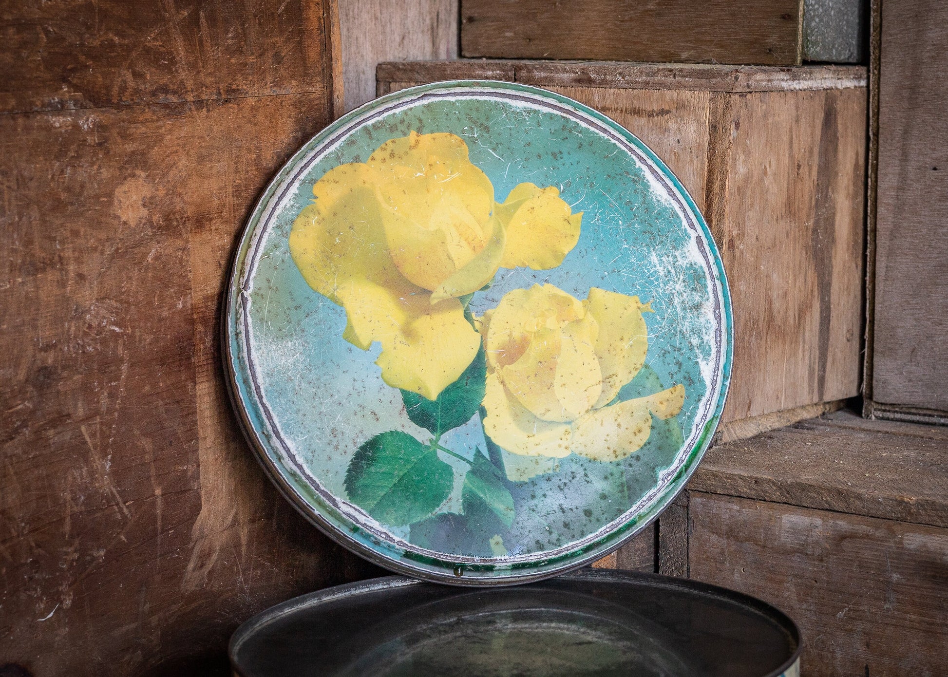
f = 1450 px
So how long's the dark metal tin @ (523,630)? Report lengths in meters. Digits only.
0.230

I'd like the distance from the camera to the dark metal tin @ (523,630). Report lengths in meters. Digits only.
0.593

